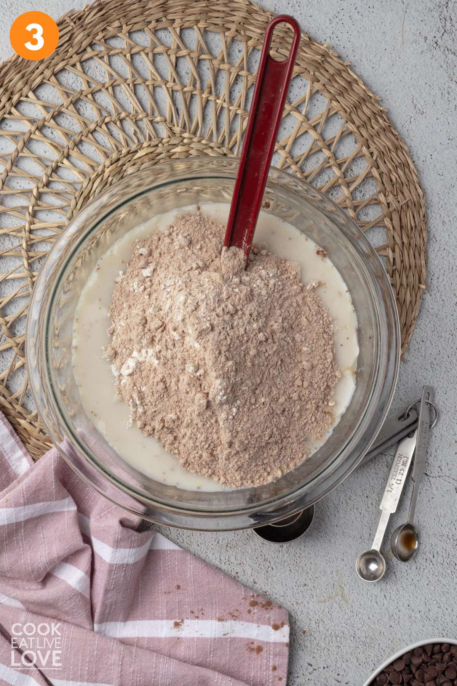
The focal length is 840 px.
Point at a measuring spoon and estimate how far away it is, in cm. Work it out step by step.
Position in the image: (387, 507)
Opposite edges: (365, 579), (416, 428)
Size in the image = √((416 − 365)² + (579 − 428)²) = 159 px
Actual size ≈ 11.3 cm
Depth = focal length × actual size / size in the image = 840 × 11.3 / 159 = 59.7 cm
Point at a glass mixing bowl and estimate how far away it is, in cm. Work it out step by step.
Position in the image: (59, 341)
Opposite edges: (34, 294), (390, 398)
Size in the image = √((390 − 34)² + (398 − 294)²) = 371 px
Actual size ≈ 23.9 cm
Depth = focal length × actual size / size in the image = 840 × 23.9 / 371 = 54.1 cm
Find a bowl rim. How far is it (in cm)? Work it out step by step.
Position in the image: (363, 422)
Opposite edges: (229, 159), (231, 527)
Size in the image = √((231 − 229)² + (527 − 159)²) = 368 px
Actual size ≈ 23.5 cm
Depth = focal length × actual size / size in the image = 840 × 23.5 / 368 = 53.6 cm
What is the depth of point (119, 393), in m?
0.520
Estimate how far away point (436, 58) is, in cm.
59.1
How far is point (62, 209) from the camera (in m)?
0.580
